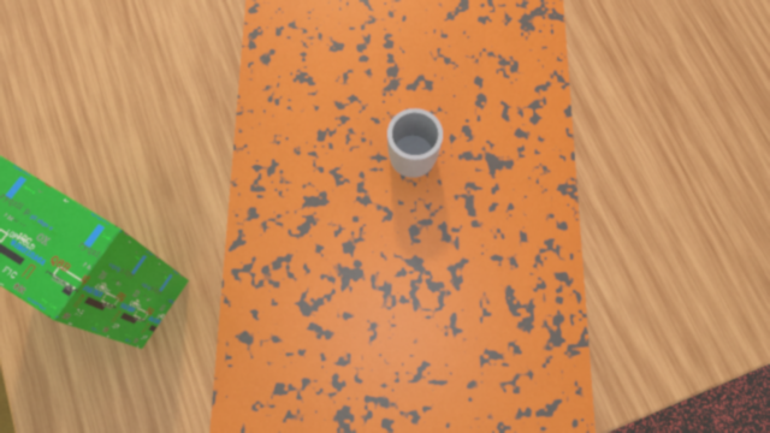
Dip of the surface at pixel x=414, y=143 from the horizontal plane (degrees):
0
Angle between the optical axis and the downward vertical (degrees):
17
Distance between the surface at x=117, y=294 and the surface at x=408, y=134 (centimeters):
23.1
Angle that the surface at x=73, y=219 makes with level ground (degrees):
0
